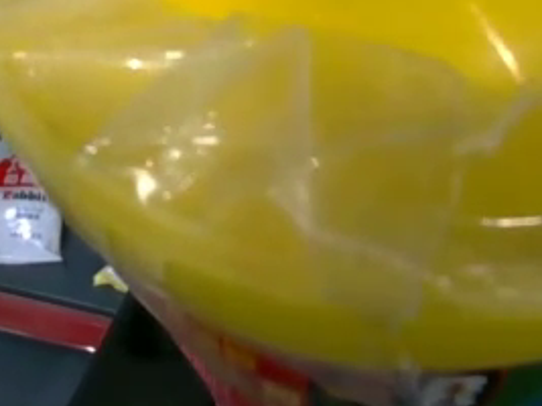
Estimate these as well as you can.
(1) Is point [17, 354] further away from the camera than point [59, 311]?
Solution: Yes
(2) Need depth of point [9, 396] from the camera. (Unit: centimetres)
Solution: Approximately 100.3 cm
(3) Would you say point [53, 368] is behind point [55, 287], depth-wise, from the camera's view?
Solution: Yes
(4) I'd like the distance from the camera to point [13, 277]. (Unit: centimetres)
Solution: Approximately 65.7 cm
(5) What's the straight distance from point [9, 382] over to point [9, 396]? (Unit: centimetres)
Solution: Approximately 2.1 cm
(6) Quick one: depth of point [9, 382]? (Unit: centimetres)
Solution: Approximately 101.2 cm
